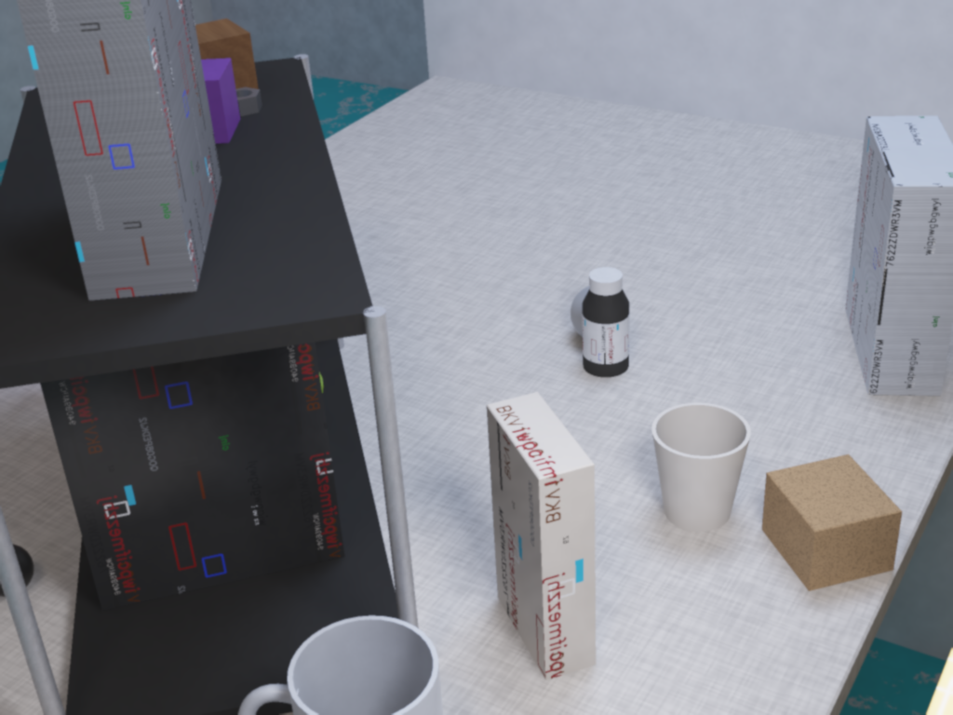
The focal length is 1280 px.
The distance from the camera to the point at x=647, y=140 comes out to 168.0 cm.
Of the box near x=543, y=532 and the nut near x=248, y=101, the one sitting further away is the nut.
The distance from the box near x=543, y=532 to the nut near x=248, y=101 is 42.3 cm.
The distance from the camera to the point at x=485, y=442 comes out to 111.3 cm.
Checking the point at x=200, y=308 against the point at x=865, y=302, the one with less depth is the point at x=200, y=308.
